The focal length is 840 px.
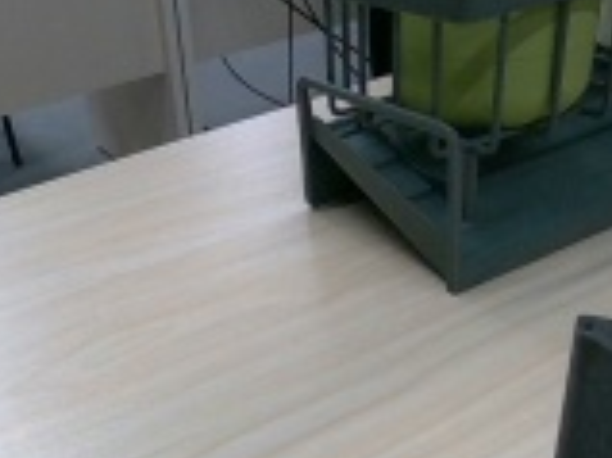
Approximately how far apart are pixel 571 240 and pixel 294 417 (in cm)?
14.2

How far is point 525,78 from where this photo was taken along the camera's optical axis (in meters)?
0.31

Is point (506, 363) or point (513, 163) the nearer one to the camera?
point (506, 363)

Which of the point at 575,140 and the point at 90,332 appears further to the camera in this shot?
the point at 575,140

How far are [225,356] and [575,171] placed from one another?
16.3 centimetres

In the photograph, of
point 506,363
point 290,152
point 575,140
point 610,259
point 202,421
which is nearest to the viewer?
point 202,421

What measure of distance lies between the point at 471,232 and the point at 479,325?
4.0cm

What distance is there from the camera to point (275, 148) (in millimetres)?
450

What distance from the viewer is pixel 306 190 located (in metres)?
0.38

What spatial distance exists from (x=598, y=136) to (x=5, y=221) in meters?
0.27

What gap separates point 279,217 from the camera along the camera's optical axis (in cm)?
37.7

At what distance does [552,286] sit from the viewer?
0.31 metres

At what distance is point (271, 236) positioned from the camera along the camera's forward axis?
1.179ft

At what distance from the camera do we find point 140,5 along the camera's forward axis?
5.383 feet

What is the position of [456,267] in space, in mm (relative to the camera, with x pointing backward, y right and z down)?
(-306, 51, 14)

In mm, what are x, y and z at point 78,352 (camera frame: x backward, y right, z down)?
(-287, -81, 44)

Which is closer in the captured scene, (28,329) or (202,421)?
(202,421)

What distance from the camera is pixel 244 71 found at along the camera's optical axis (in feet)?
7.23

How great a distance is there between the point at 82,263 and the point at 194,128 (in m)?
1.49

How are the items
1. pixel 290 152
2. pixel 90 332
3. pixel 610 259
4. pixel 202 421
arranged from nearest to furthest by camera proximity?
pixel 202 421 < pixel 90 332 < pixel 610 259 < pixel 290 152

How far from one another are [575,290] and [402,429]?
9.8 centimetres

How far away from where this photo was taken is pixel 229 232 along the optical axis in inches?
14.42

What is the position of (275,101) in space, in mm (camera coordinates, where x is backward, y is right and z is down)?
(-2154, -85, -317)
